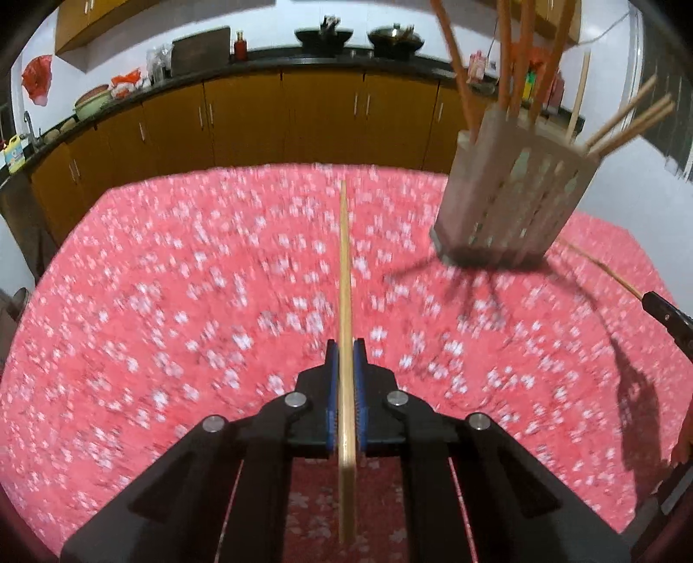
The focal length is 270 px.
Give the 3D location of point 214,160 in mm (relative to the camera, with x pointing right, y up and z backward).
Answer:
(-696, 648, -1182)

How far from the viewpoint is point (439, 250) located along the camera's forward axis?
23.7 cm

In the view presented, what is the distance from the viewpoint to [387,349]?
0.172 meters

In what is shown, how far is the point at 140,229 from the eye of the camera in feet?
0.776

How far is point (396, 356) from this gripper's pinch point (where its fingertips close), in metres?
0.053

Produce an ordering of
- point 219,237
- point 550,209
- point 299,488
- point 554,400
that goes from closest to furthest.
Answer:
point 299,488 → point 554,400 → point 550,209 → point 219,237

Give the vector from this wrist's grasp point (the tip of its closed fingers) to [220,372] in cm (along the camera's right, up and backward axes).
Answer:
(-8.0, -2.2, -1.9)

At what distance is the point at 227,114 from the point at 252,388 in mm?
1332

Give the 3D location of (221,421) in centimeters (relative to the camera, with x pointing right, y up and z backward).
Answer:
(-3.7, -4.2, -6.6)

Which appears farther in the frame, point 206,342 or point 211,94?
point 211,94

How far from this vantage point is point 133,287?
7.28 inches

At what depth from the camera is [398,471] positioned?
0.119 m

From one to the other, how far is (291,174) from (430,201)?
0.586 feet

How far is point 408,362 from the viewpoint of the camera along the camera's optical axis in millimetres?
166

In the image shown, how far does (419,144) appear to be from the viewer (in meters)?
1.253

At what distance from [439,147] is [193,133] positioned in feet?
4.296

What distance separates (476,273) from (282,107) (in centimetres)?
122.6

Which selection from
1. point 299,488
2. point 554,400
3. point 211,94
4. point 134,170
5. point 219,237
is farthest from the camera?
point 134,170

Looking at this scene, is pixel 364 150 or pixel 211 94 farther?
pixel 364 150

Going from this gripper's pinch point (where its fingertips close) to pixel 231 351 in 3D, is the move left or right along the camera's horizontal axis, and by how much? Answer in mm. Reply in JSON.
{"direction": "left", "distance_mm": 75}

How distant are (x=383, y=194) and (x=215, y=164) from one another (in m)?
1.278

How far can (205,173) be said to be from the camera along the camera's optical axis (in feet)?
1.052

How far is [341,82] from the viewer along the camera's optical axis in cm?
96.9

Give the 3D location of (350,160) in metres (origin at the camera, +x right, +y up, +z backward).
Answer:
(0.024, 0.644, -1.308)

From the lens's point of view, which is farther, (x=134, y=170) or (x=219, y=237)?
(x=134, y=170)

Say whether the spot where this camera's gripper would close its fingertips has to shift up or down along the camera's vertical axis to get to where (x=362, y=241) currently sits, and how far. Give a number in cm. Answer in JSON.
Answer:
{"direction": "up", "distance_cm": 7.2}

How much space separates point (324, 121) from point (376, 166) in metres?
0.381
